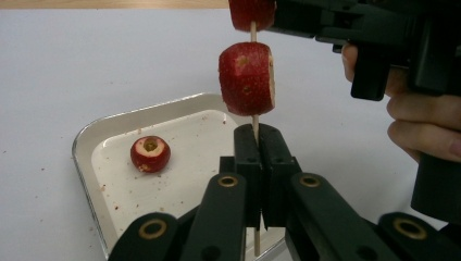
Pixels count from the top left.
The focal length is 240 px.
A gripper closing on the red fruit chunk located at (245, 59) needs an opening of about 2 centimeters.
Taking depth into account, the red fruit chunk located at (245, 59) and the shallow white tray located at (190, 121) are 16 centimeters apart.
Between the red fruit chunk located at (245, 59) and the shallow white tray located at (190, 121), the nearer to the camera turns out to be the red fruit chunk.
